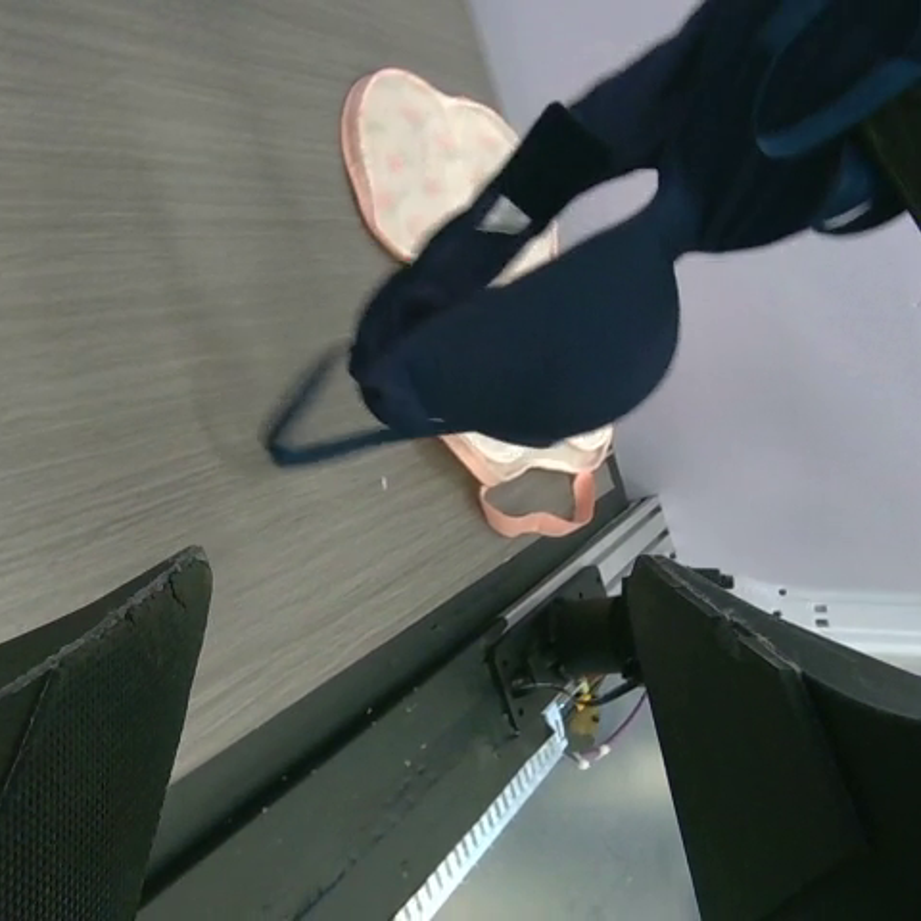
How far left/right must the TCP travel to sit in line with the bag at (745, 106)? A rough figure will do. 5 in to the right
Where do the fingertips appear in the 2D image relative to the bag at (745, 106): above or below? below
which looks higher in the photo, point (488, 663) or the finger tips the finger tips
